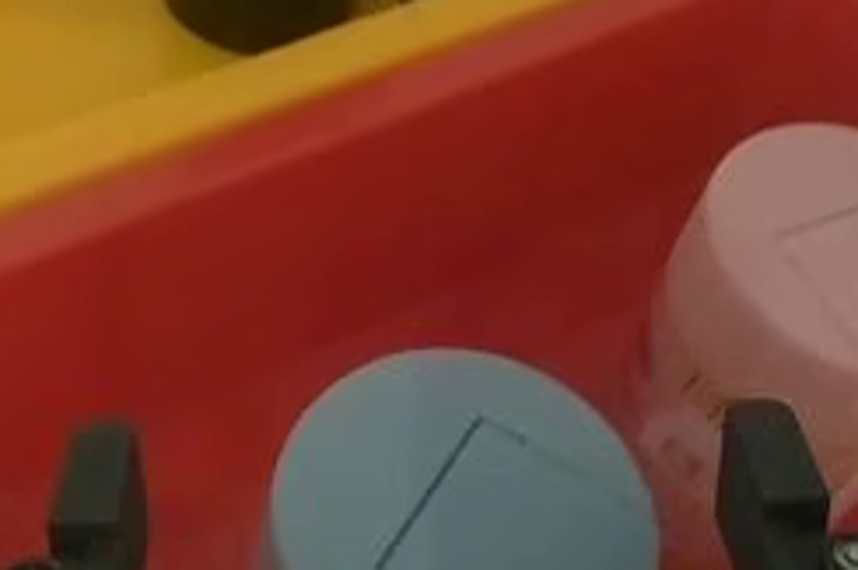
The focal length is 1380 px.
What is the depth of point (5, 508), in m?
0.242
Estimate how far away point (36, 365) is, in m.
0.220
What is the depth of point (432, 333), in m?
0.280
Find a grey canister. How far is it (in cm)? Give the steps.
Position in the image: (460, 547)
Edges: (267, 540), (656, 540)
Size in the image = 656 - 267 = 389 px
Physical size ≈ 4.8 cm
Distance = focal length * physical size / size in the image = 1380 * 4.8 / 389 = 17.0 cm
